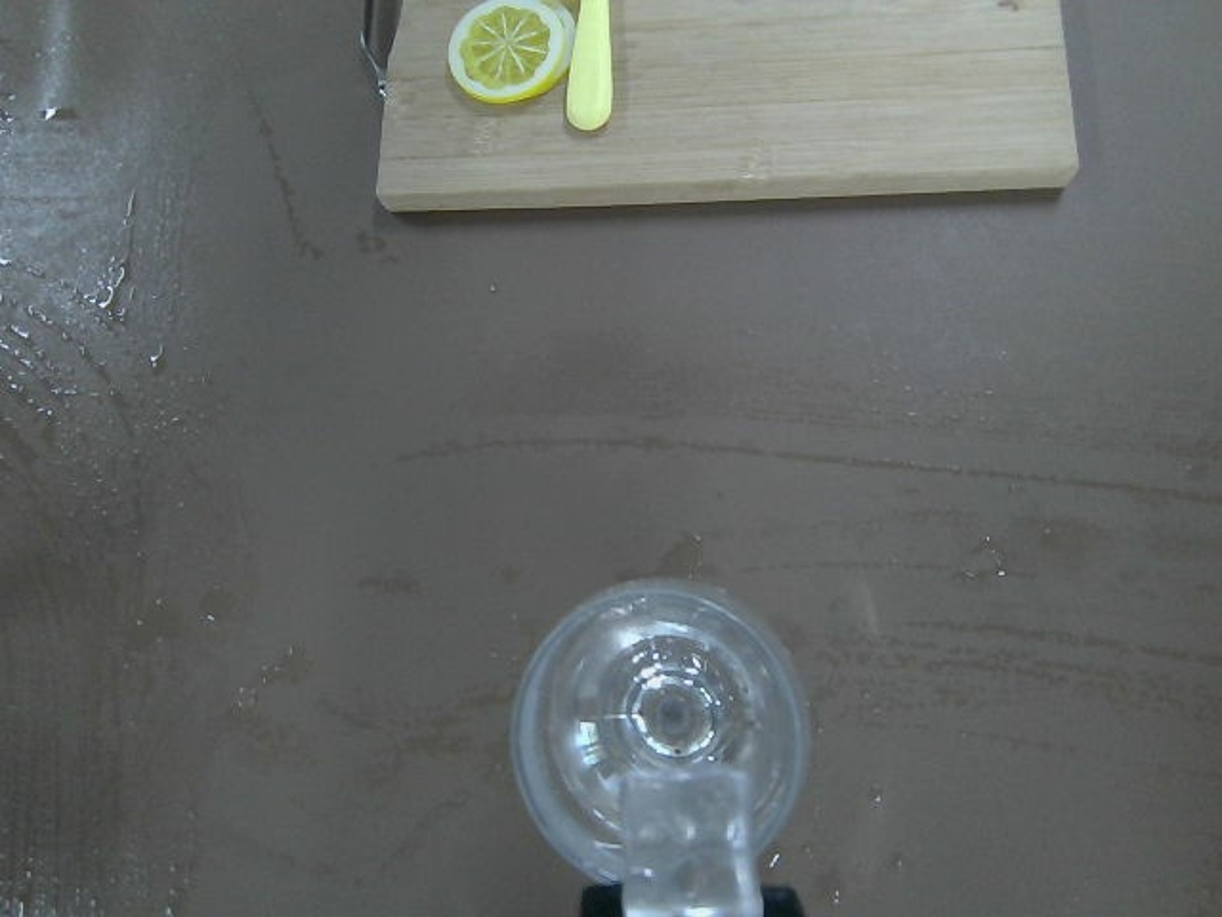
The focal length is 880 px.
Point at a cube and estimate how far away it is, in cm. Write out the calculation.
Location: (684, 841)
Endpoints: (623, 840), (751, 840)
Size in pixels = 751 - 623 = 128 px
True size ~ 2.5 cm
Distance from the camera = focal length * true size / size in pixels = 880 * 2.5 / 128 = 17.2 cm
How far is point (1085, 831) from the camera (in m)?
0.348
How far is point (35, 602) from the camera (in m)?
0.422
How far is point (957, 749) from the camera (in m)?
0.360
